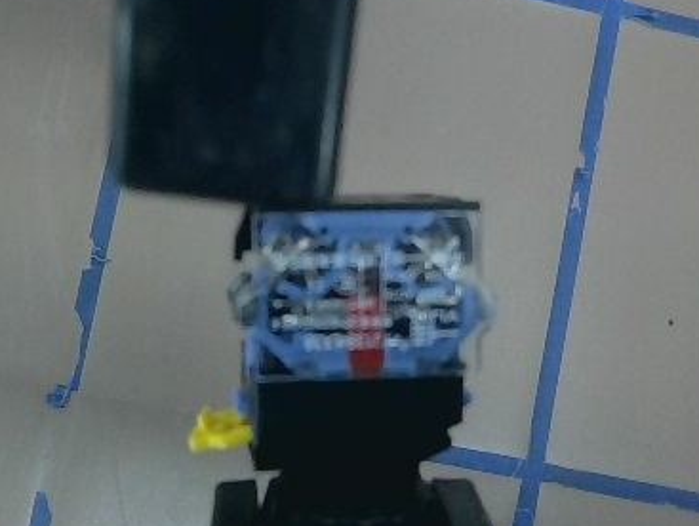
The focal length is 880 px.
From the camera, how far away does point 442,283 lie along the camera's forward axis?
0.411ft

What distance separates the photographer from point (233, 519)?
0.471 ft

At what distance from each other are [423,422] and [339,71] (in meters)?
0.051

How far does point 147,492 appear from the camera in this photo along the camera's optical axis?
43.5cm

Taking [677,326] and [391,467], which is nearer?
[391,467]

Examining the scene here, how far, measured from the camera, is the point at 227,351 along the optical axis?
0.441m

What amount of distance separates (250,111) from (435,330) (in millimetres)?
40

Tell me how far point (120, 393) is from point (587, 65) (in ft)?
0.965

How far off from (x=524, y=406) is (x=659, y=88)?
18.2 centimetres

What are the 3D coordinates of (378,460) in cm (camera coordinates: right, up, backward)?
(0.4, -2.8, -13.0)

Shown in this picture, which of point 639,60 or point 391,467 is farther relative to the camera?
point 639,60

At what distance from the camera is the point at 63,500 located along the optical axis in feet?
1.408

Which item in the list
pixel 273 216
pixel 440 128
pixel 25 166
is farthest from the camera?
pixel 440 128

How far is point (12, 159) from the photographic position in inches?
16.82

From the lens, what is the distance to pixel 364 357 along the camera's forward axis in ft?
0.412

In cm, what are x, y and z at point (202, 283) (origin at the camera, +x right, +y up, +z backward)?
(-7.4, -1.0, -44.1)

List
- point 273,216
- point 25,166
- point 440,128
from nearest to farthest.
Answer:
point 273,216
point 25,166
point 440,128

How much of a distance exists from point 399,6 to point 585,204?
0.142m

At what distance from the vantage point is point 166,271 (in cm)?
43.8

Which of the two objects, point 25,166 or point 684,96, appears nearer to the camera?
point 25,166

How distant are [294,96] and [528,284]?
36.4 cm

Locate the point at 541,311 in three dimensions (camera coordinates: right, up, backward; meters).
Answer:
(0.098, -0.025, -0.466)

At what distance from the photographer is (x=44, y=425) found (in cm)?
42.8
